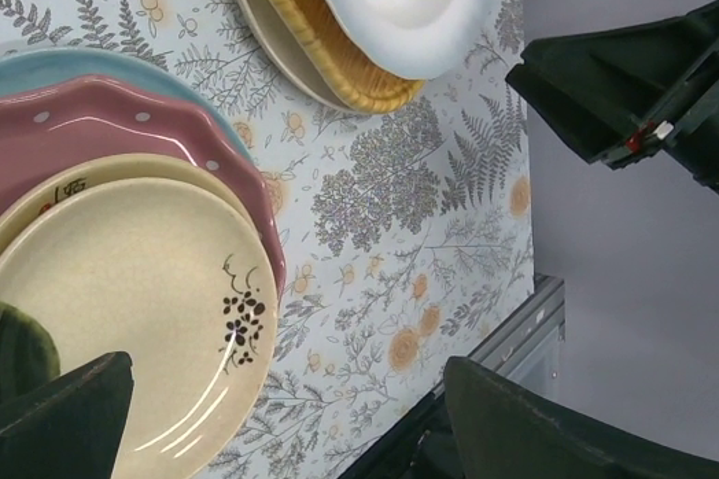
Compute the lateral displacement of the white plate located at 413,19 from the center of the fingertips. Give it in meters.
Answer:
0.075 m to the right.
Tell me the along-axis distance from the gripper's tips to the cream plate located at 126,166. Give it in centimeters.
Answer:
~9.1 cm.
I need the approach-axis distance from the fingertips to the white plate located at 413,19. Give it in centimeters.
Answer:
~26.1 cm.
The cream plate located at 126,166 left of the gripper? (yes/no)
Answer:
Yes.
